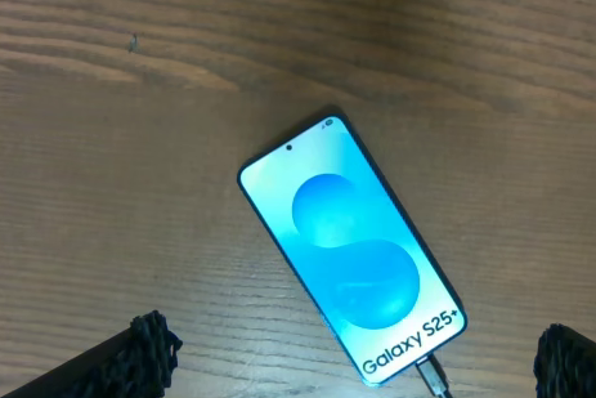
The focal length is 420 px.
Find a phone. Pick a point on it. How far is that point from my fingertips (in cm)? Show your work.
Where the fingertips would meet: at (350, 349), depth ≈ 9.5 cm
Phone: at (321, 196), depth ≈ 25.1 cm
Ahead = object depth - fingertip depth = 25.1 - 9.5 = 15.6 cm
Right of the fingertips ≈ -1.9 cm
Down from the fingertips ≈ -3.7 cm
Straight-line distance = √(ahead² + right² + down²) = √(15.6² + (-1.9)² + (-3.7)²) = 16.1 cm
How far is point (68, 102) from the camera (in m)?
0.250
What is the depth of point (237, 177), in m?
0.249
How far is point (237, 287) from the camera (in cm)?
25.6
